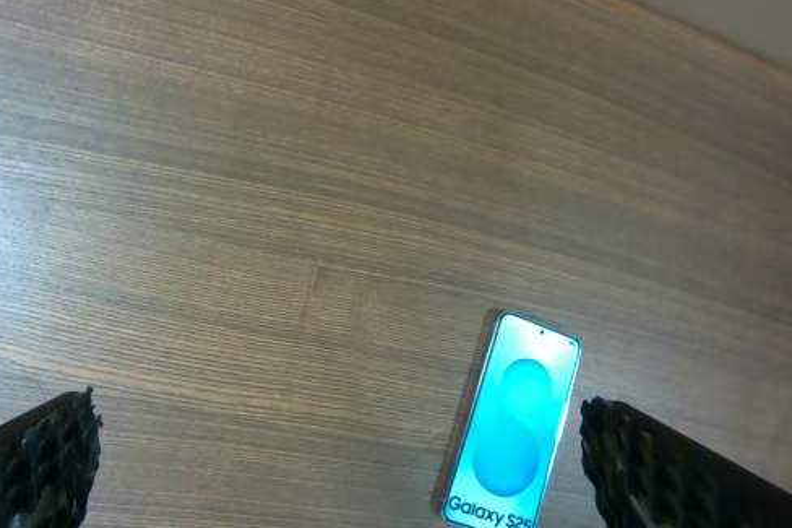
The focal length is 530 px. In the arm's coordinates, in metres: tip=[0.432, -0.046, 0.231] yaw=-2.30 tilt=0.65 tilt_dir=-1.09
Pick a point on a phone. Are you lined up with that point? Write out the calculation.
Phone: at (521, 397)
Spot straight below the gripper: (248, 346)
Gap right in the picture ≈ 0.188 m
Gap up in the picture ≈ -0.037 m
Picture right, in the arm's axes = (cos(yaw), sin(yaw)) = (cos(-2.30), sin(-2.30)) = (-0.666, -0.746)
Picture up, in the arm's axes = (-sin(yaw), cos(yaw)) = (0.746, -0.666)
Move = gap right * picture right + gap up * picture up = 0.188 * (-0.666, -0.746) + (-0.037) * (0.746, -0.666) = (-0.153, -0.116) m
Goal = tip + move = (0.432, -0.046) + (-0.153, -0.116) = (0.279, -0.162) m
Distance to move = sqrt((-0.153)^2 + (-0.116)^2) = 0.192 m
Lined up (within 0.02 m)? 0.192 >= 0.02, so no
